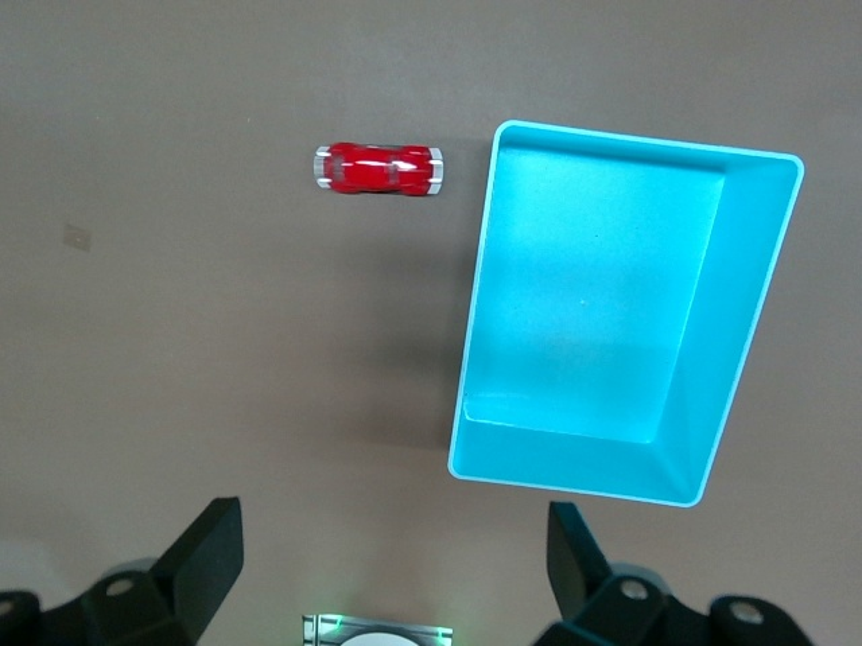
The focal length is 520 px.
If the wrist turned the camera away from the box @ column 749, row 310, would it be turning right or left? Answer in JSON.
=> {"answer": "left"}
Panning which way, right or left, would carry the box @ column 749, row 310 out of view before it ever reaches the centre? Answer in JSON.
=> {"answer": "left"}
